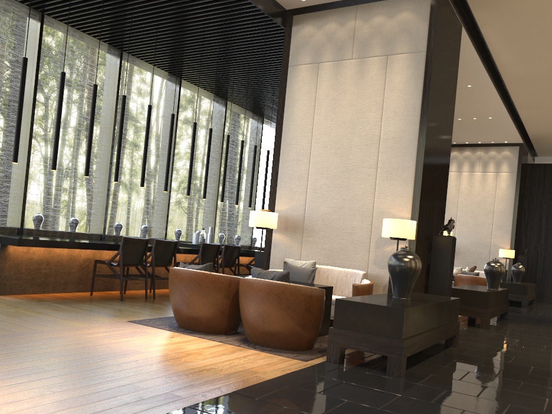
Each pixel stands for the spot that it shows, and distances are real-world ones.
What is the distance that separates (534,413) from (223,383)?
6.47 feet

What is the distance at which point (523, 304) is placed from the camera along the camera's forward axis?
11444 millimetres

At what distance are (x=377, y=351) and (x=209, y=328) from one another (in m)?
1.69

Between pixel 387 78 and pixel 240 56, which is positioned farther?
pixel 240 56

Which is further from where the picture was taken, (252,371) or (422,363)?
(422,363)

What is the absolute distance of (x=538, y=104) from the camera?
37.0 ft

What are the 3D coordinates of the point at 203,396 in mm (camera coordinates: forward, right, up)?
(2966, -422, -1094)

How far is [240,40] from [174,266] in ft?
11.8

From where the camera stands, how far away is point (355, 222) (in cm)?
661

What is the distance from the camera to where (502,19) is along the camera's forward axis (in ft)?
24.9

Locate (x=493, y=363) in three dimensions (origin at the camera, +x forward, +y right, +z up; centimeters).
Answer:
(473, 201, -144)

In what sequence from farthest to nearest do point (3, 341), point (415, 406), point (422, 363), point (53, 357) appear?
point (422, 363), point (3, 341), point (53, 357), point (415, 406)

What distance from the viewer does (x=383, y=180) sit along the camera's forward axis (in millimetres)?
6483

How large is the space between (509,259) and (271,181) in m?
9.19

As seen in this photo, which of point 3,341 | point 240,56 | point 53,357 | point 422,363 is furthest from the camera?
point 240,56

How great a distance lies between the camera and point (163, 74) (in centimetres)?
1003

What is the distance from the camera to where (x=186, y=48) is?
8.66 meters

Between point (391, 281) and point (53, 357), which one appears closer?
point (53, 357)

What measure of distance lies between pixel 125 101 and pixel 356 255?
3.99 m

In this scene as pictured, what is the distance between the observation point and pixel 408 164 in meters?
6.34

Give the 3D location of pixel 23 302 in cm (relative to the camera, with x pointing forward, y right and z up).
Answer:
(573, -280, -106)

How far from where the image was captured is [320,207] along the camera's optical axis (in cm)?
689

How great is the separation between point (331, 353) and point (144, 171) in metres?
4.91
